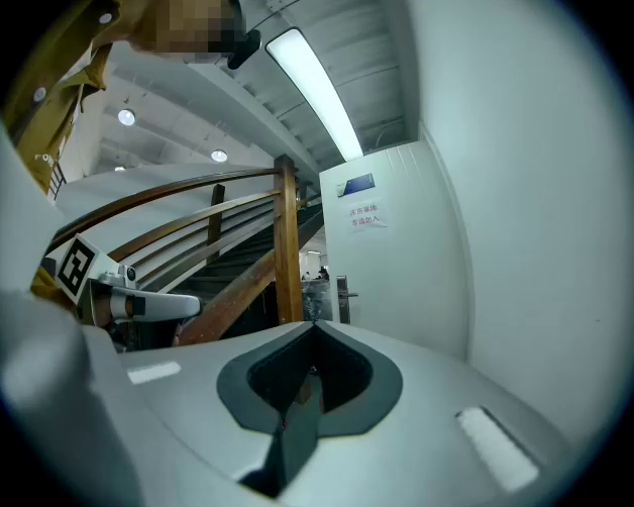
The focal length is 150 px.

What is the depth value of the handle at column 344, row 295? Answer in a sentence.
Measured from the camera, the handle at column 344, row 295 is 1.038 meters away.
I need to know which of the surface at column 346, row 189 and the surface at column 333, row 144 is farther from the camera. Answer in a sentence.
Out of the surface at column 346, row 189 and the surface at column 333, row 144, the one further from the camera is the surface at column 333, row 144.
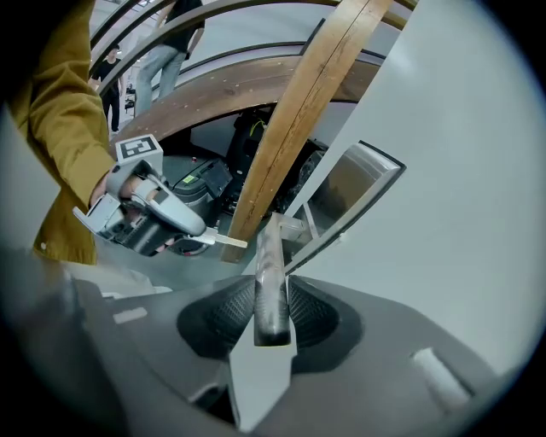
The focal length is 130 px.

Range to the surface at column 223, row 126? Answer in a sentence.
Seen from the camera, the surface at column 223, row 126 lies at a depth of 1.020 meters.
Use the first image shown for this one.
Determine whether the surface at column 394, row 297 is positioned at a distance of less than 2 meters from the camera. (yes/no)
Yes.
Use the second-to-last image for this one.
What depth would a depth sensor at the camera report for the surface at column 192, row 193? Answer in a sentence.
The z-distance from the camera to the surface at column 192, row 193 is 1.681 meters.
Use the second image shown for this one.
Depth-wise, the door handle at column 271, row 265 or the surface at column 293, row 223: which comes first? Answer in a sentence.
Looking at the door handle at column 271, row 265 and the surface at column 293, row 223, the camera sits closer to the door handle at column 271, row 265.
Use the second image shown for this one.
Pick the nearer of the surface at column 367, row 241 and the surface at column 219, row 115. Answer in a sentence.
When the surface at column 367, row 241 and the surface at column 219, row 115 are compared by distance to the camera, the closer is the surface at column 367, row 241.
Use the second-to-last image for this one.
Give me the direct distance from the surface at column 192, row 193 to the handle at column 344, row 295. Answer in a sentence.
The real-world distance between the surface at column 192, row 193 and the handle at column 344, row 295 is approximately 2.318 meters.
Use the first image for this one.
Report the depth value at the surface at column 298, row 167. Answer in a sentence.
The camera depth at the surface at column 298, row 167 is 1.579 meters.
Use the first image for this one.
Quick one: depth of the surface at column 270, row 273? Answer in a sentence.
Looking through the camera, the surface at column 270, row 273 is about 1.211 meters away.
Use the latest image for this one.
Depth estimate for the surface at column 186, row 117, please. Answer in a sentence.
Relative to the camera, the surface at column 186, row 117 sits at a depth of 0.456 meters.
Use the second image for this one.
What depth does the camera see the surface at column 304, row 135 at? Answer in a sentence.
The picture puts the surface at column 304, row 135 at a depth of 0.426 meters.
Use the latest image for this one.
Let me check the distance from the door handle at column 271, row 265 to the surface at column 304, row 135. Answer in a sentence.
The door handle at column 271, row 265 and the surface at column 304, row 135 sit about 0.480 meters from each other.
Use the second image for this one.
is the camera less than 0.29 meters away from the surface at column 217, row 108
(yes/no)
No.
